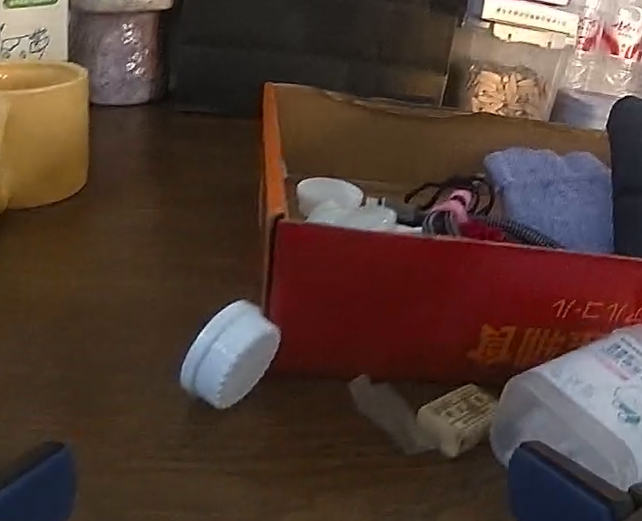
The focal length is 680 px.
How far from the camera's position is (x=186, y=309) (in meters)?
0.319

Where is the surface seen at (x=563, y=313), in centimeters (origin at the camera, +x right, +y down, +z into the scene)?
(10.2, 2.2, 27.2)

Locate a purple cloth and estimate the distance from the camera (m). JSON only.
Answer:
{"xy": [551, 193], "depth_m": 0.369}

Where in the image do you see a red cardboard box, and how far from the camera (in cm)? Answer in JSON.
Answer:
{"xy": [551, 302], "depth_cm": 26.9}

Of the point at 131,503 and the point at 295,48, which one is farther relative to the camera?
the point at 295,48

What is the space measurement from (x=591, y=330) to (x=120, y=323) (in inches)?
8.33

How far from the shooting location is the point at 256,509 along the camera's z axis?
215mm

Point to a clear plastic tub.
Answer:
[615, 401]

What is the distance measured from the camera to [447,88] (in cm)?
65.4

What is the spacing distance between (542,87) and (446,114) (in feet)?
0.785

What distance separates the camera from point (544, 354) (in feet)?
0.930

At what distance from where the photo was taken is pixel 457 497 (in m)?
0.230

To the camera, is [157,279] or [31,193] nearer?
[157,279]

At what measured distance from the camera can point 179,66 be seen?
60.6cm

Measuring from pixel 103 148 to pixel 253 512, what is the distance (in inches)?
14.66

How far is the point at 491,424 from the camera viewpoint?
0.249 meters

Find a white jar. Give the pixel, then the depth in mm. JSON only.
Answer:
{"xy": [227, 352], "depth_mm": 237}

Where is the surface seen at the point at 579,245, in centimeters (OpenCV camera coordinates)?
(13.9, -0.9, 34.7)

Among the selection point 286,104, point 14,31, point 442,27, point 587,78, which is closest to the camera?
point 286,104

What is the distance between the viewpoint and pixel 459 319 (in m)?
0.270

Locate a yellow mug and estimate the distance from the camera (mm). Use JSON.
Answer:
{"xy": [16, 134], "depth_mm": 364}

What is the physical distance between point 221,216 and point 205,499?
23.3 cm
